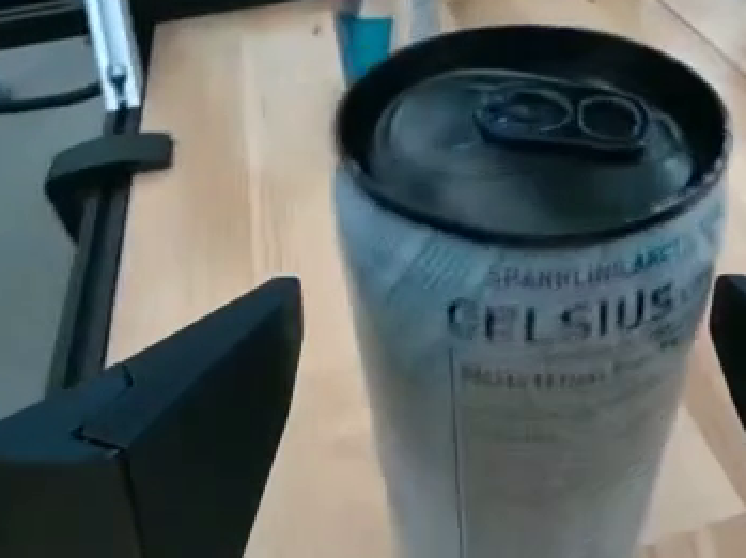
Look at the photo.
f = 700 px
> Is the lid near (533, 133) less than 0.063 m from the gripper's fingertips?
Yes.
